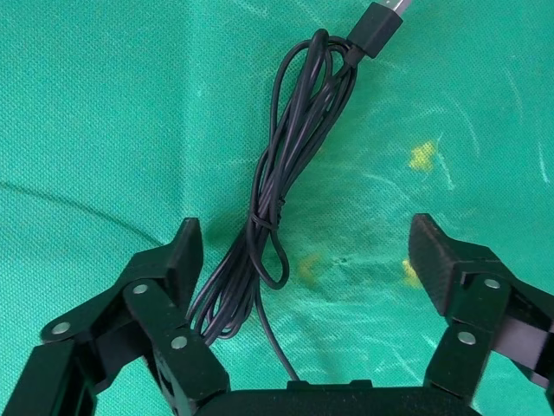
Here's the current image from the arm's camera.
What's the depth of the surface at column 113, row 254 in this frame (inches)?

6.2 inches.

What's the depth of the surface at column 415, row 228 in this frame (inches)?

5.9 inches.

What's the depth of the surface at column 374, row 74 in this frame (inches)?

6.7 inches.

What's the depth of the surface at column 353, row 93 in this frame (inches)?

6.7 inches.

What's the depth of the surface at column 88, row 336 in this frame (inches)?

3.6 inches.

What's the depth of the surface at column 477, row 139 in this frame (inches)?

7.3 inches.

